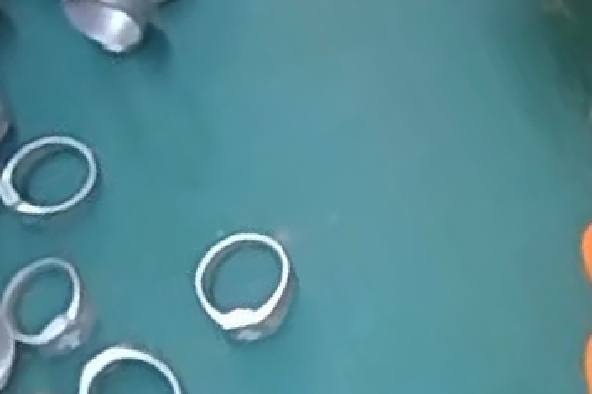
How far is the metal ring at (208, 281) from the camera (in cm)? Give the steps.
Edges: (244, 231), (244, 343)
Physical size ≈ 2.9 cm
Size in the image = 343 - 231 = 112 px
Focal length ≈ 1240 px
Distance = focal length · physical size / size in the image = 1240 · 2.9 / 112 = 32.1 cm
